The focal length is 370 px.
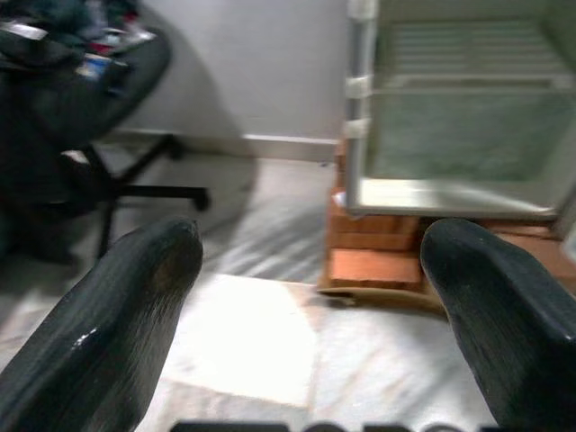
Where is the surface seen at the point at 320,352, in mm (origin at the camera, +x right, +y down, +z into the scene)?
(74, 310, 828)

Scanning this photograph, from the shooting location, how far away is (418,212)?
2.630 feet

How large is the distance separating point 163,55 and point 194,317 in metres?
0.655

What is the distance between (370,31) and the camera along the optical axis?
0.531m

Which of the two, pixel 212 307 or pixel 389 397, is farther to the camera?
pixel 212 307

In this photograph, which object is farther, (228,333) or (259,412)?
(228,333)

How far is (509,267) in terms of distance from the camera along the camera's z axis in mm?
69

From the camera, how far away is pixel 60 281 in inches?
39.80

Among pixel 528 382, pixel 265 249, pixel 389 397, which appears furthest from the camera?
pixel 265 249

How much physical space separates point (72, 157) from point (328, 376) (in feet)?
2.341

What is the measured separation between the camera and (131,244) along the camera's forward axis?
0.074 metres

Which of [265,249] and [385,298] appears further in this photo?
[265,249]

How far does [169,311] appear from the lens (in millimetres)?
83

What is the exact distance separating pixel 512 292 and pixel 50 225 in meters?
0.961

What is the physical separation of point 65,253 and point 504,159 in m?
1.034

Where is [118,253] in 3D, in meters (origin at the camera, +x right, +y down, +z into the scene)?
(-0.034, 0.007, 0.072)

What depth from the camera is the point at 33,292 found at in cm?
99.3

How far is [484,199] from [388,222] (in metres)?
0.215

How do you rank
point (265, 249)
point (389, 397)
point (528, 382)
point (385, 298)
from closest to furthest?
1. point (528, 382)
2. point (389, 397)
3. point (385, 298)
4. point (265, 249)

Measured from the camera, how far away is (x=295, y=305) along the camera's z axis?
91.0 centimetres

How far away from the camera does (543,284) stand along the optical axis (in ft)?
0.211

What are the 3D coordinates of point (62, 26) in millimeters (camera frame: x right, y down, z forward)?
(-478, -402, 768)

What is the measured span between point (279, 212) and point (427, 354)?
1.841ft
